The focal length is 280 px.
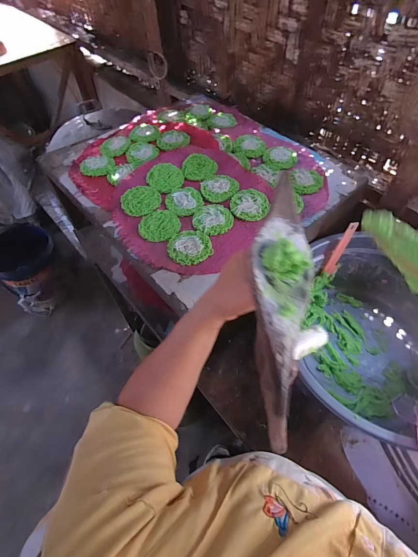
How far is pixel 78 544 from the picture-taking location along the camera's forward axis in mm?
180

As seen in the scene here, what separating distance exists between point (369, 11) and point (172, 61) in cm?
77.0

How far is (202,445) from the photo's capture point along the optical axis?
1222mm

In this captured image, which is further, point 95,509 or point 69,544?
point 95,509

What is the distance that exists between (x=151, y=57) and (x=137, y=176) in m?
0.763

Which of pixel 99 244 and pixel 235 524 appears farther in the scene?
pixel 99 244

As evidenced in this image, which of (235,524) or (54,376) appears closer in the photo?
(235,524)

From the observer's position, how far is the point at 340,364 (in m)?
0.639

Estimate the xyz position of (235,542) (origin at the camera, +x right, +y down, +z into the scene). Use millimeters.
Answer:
(20, 196, 211)

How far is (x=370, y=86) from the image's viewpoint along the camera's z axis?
0.704 m

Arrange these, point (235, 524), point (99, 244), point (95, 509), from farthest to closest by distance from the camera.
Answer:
point (99, 244) → point (235, 524) → point (95, 509)

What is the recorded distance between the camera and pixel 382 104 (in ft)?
2.331

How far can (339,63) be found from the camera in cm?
72.0

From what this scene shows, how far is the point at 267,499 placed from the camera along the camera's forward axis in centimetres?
26.6

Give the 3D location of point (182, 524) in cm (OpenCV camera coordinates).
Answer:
(-1.9, 18.1, 20.9)

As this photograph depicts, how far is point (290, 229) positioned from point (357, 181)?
442 millimetres

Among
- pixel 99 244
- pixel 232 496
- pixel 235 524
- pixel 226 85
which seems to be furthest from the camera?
pixel 226 85

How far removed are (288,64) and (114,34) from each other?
39.20 inches

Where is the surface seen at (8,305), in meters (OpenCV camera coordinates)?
(-1.055, 0.141, 1.498)

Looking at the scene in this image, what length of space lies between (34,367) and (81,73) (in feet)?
4.920

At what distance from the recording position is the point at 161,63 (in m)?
1.082

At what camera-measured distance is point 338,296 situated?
0.734 metres

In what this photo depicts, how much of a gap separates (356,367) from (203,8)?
1151mm
